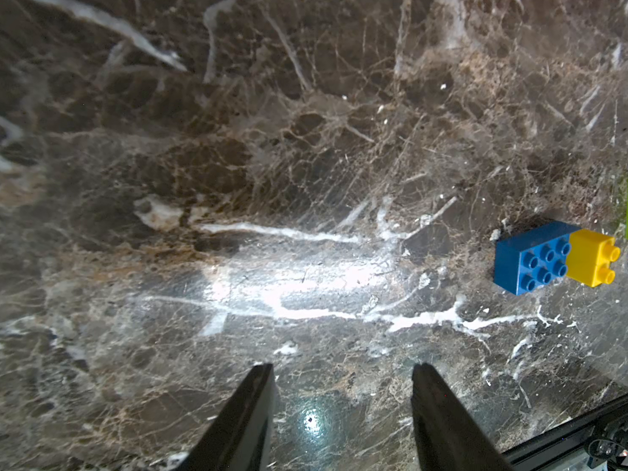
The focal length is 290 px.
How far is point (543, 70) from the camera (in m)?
0.180
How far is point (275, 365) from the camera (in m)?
0.158
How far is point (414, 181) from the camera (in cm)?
16.3
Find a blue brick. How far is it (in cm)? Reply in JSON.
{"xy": [529, 257], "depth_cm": 18.7}
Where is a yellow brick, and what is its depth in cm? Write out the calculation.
Pixel: (591, 257)
Opposite edges: (585, 284), (598, 233)
Apparent span = sqrt((598 - 585)^2 + (284 - 233)^2) = 53 px
Real span: about 3.5 cm
Distance = focal length * real span / apparent span = 290 * 3.5 / 53 = 19.2 cm
